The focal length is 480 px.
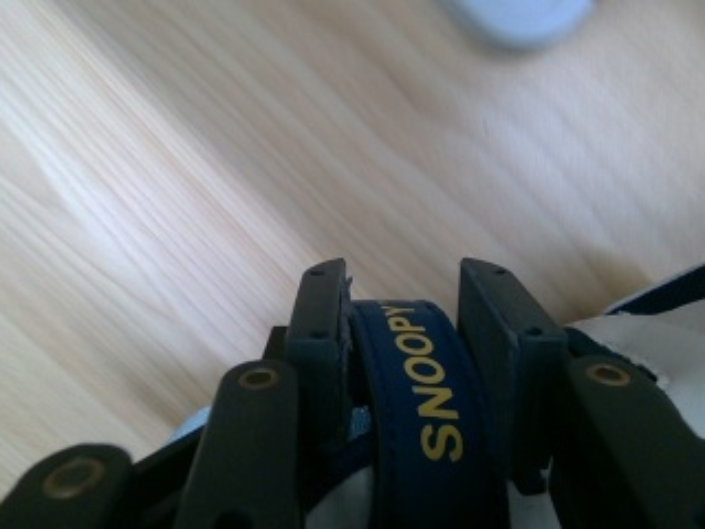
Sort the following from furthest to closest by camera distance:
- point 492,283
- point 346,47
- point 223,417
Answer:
point 346,47 > point 492,283 > point 223,417

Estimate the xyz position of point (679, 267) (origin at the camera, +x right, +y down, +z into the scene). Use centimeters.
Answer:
(11.5, 0.1, 16.5)

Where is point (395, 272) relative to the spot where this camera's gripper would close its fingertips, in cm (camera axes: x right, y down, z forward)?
(0.3, -0.4, 5.0)

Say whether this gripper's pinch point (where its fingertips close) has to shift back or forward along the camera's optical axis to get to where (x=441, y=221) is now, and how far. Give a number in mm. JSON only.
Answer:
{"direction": "forward", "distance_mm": 49}

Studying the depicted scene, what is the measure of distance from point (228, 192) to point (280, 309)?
0.139ft

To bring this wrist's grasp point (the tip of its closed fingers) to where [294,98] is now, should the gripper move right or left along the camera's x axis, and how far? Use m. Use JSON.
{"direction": "left", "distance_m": 0.030}

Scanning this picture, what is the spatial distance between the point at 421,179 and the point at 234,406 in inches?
4.48

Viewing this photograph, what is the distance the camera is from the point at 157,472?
0.205 feet

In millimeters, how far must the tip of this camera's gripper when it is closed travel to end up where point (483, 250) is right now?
61

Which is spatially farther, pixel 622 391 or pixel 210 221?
pixel 210 221

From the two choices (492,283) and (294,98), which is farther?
(294,98)

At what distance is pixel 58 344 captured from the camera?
161 millimetres

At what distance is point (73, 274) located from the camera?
0.522ft

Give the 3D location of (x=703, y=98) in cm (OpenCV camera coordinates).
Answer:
(12.1, -5.7, 16.0)

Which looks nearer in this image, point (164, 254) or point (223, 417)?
point (223, 417)

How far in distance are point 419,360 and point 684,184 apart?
0.136 m

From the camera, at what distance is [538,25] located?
0.146 metres

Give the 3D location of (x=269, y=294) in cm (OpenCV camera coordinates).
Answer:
(-2.8, 1.0, 16.1)

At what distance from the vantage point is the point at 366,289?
162mm

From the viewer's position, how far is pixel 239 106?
156 mm

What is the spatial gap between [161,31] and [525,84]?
0.393 feet

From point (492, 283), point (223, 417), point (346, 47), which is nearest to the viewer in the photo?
point (223, 417)

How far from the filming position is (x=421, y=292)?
163mm

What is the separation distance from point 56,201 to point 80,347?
0.159 ft

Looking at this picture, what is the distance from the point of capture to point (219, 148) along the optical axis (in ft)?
0.516

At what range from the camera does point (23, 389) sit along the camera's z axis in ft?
0.531

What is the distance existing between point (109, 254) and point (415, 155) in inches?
4.19
